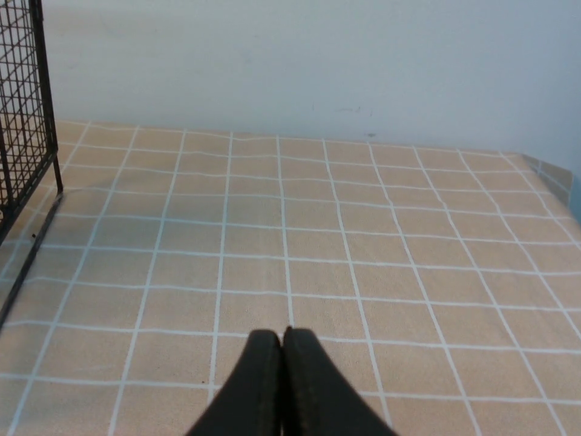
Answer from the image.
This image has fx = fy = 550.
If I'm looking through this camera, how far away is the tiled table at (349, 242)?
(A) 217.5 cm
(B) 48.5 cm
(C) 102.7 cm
(B) 48.5 cm
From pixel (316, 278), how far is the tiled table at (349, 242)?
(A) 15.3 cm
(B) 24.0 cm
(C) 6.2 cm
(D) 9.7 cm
(C) 6.2 cm
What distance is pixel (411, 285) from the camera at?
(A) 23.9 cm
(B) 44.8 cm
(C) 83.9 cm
(B) 44.8 cm
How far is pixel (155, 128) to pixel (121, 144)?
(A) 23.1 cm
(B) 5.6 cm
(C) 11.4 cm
(B) 5.6 cm
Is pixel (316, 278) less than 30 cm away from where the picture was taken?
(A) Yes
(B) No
(B) No
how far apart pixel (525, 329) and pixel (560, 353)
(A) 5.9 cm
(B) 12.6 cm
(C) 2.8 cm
(C) 2.8 cm
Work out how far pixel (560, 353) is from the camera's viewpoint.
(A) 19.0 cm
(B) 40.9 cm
(B) 40.9 cm
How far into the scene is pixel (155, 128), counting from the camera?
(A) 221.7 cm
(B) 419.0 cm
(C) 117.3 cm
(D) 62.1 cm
(D) 62.1 cm
